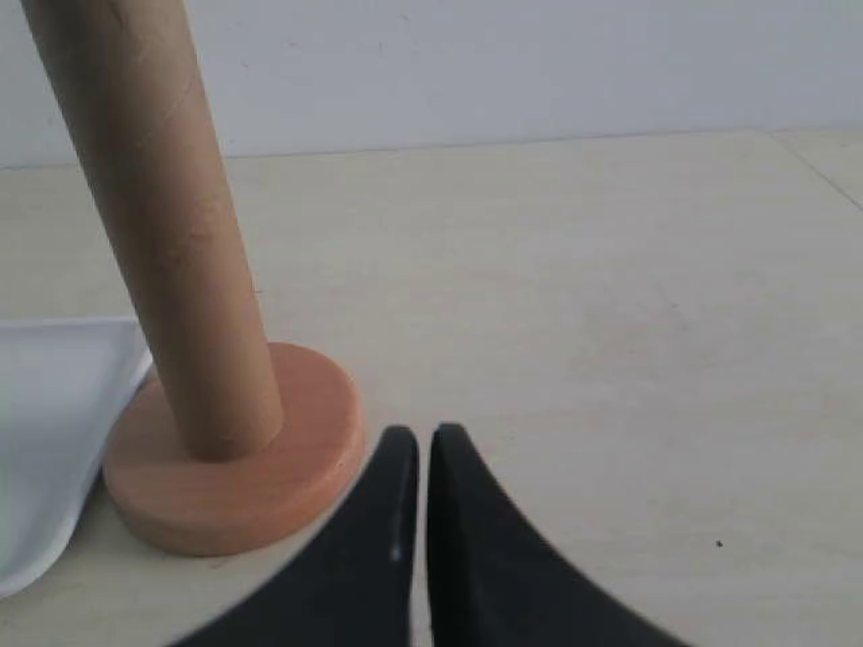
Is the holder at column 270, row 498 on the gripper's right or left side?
left
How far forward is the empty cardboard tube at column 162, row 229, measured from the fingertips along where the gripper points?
~13.5 centimeters
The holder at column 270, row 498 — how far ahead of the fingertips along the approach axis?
~14.3 centimeters
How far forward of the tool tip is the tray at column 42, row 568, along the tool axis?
~12.7 centimeters
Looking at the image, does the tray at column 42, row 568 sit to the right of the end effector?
no
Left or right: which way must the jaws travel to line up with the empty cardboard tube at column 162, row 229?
left
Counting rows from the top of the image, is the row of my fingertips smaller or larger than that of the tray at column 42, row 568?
smaller
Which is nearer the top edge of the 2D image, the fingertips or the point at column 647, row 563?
the fingertips
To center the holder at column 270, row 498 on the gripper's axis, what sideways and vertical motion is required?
6.8 centimeters to the left, 11.4 centimeters down
